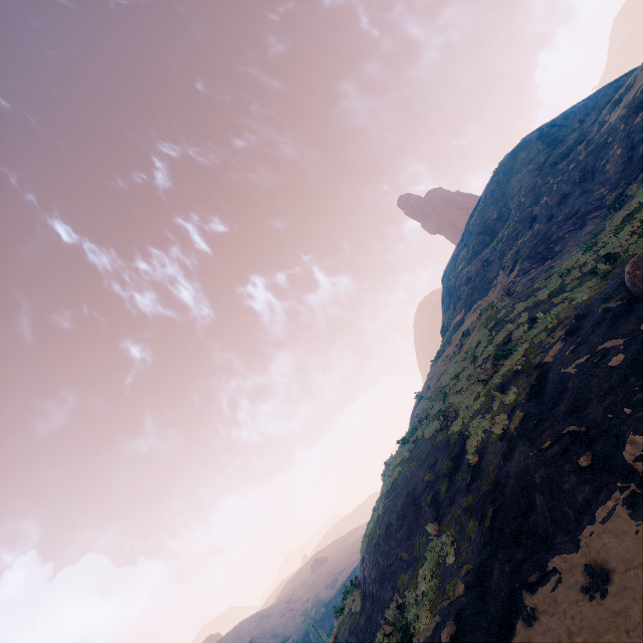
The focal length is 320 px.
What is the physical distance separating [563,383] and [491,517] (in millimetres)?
4692

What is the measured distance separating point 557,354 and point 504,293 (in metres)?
14.8

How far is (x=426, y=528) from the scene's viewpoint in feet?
41.5

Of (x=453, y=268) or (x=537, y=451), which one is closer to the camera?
(x=537, y=451)

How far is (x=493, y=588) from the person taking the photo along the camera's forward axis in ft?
27.8

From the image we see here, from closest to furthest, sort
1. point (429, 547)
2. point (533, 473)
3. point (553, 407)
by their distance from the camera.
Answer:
point (533, 473)
point (553, 407)
point (429, 547)

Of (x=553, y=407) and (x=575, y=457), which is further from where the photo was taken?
(x=553, y=407)

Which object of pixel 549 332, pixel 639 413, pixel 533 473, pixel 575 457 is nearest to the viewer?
pixel 639 413

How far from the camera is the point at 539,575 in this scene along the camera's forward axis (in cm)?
780

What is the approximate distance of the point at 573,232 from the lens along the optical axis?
2389cm

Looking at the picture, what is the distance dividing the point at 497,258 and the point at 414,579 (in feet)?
103

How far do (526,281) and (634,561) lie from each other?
20.3 metres

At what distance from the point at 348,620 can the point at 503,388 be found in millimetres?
12646

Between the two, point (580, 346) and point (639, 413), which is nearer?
point (639, 413)

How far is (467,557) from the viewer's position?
967 cm

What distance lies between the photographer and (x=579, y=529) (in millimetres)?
7461

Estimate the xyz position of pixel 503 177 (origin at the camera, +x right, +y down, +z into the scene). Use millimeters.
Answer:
(25063, -19815, 44188)

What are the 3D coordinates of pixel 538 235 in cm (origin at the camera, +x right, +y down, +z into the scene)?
(1873, -743, 2781)

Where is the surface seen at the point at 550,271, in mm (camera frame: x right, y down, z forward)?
(14863, -3234, 20906)

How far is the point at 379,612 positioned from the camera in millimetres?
12562

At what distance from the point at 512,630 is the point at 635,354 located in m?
7.64

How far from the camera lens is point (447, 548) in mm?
10719

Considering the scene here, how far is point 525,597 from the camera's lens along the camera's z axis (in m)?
7.78
